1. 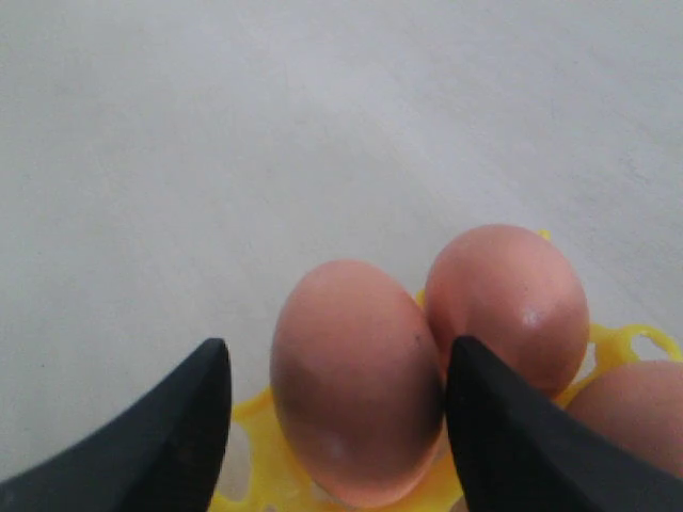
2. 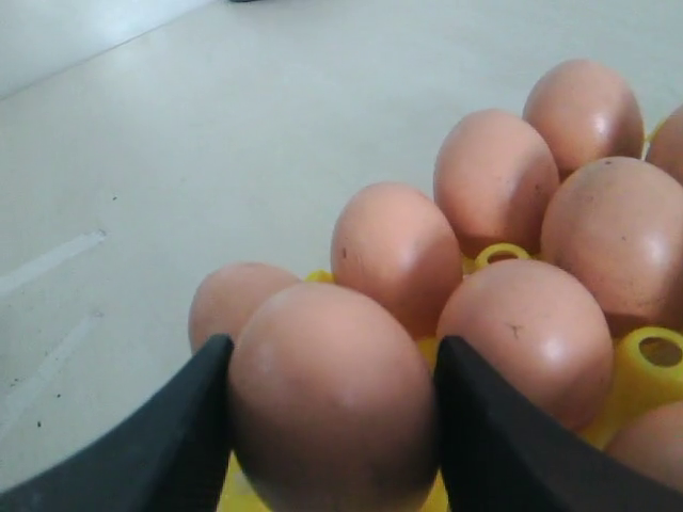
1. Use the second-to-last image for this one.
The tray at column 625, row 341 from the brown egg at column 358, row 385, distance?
The Euclidean distance from the tray at column 625, row 341 to the brown egg at column 358, row 385 measures 130 mm.
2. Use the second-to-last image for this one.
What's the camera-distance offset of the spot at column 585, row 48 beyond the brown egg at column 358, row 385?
The depth of the spot at column 585, row 48 minus the depth of the brown egg at column 358, row 385 comes out to 203 mm.
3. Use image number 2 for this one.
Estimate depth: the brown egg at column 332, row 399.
The brown egg at column 332, row 399 is at a depth of 89 mm.
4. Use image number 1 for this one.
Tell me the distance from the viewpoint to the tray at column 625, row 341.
From the lens, the tray at column 625, row 341 is about 187 mm away.
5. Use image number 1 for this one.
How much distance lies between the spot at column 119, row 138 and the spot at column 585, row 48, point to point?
Measured point to point, the spot at column 119, row 138 and the spot at column 585, row 48 are 268 mm apart.
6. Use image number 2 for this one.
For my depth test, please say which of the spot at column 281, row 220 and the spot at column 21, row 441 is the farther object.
Between the spot at column 281, row 220 and the spot at column 21, row 441, the greater distance from the camera belongs to the spot at column 281, row 220.
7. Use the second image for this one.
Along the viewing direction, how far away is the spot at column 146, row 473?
The camera sees the spot at column 146, row 473 at a depth of 68 mm.
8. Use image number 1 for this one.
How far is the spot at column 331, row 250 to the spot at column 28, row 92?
The spot at column 28, row 92 lies at a distance from the spot at column 331, row 250 of about 243 mm.
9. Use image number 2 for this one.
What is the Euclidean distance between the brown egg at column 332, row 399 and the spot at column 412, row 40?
The estimated distance from the spot at column 412, row 40 to the brown egg at column 332, row 399 is 394 mm.
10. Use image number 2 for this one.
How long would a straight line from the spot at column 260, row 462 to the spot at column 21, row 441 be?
Measured in 3D, the distance from the spot at column 260, row 462 to the spot at column 21, row 441 is 193 mm.
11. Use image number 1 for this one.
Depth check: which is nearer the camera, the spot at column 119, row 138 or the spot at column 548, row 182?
Of the spot at column 119, row 138 and the spot at column 548, row 182, the one in front from the camera's view is the spot at column 548, row 182.
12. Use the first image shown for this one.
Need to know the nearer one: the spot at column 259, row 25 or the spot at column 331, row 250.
Comparing the spot at column 259, row 25 and the spot at column 331, row 250, the smaller distance from the camera belongs to the spot at column 331, row 250.
